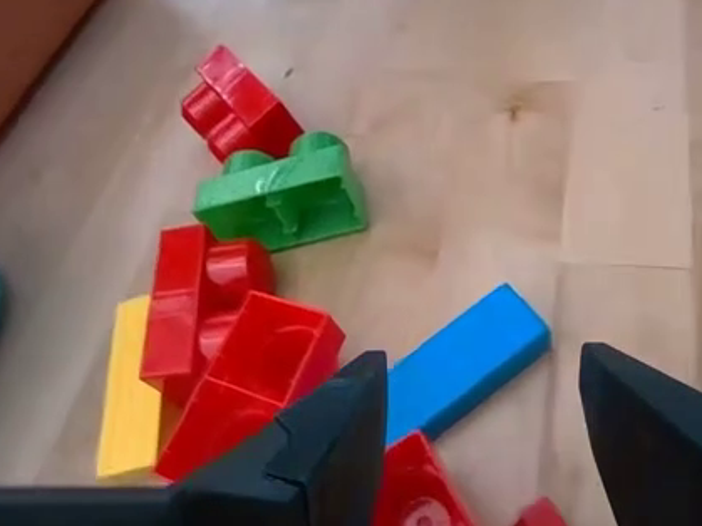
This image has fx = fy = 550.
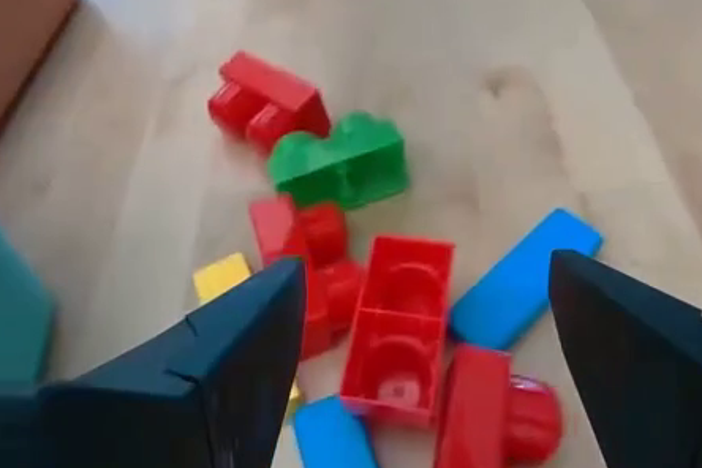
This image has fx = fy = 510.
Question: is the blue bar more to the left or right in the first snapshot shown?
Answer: right

